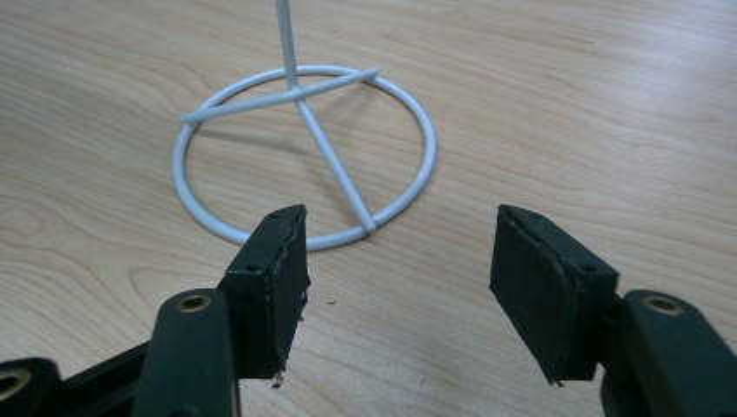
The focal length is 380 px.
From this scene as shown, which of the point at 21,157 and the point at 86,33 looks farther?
the point at 86,33

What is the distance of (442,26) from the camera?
282 millimetres

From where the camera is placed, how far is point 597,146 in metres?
0.203

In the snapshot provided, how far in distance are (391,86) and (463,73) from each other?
0.052 metres

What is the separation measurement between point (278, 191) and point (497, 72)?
0.539ft

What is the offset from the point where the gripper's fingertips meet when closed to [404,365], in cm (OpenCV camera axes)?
(0.4, 5.0, 2.2)

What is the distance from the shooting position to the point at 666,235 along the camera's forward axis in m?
0.169

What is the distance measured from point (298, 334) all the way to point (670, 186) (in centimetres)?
19.1

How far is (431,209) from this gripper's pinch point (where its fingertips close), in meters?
0.068

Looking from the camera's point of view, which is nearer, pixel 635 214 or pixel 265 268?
pixel 265 268

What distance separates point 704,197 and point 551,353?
0.169 meters

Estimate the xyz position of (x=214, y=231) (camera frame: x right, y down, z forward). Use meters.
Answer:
(-0.067, 0.011, 0.166)

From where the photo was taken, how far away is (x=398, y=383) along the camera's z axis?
13.1 cm

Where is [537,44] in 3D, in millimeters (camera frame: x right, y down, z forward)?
(121, -117, 268)

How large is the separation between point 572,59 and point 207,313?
0.921ft

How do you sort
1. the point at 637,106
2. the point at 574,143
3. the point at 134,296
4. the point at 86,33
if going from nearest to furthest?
1. the point at 134,296
2. the point at 574,143
3. the point at 637,106
4. the point at 86,33

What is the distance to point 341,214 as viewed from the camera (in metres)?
0.175

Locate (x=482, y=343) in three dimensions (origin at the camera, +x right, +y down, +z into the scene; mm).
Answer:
(42, 50, 139)

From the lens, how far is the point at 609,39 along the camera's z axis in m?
0.273

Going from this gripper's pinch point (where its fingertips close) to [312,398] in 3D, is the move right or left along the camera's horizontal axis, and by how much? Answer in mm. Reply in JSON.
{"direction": "left", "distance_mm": 28}

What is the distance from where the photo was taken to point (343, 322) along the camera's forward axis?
0.471 ft

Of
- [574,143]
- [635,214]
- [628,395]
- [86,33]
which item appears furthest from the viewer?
[86,33]

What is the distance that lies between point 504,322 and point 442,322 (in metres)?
0.024

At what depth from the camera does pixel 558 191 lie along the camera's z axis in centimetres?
18.4

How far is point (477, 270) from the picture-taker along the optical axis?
157 mm

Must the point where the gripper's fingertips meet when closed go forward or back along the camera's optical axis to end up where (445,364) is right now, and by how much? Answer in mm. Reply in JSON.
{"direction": "forward", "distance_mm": 22}

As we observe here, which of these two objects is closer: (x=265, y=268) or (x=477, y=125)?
(x=265, y=268)
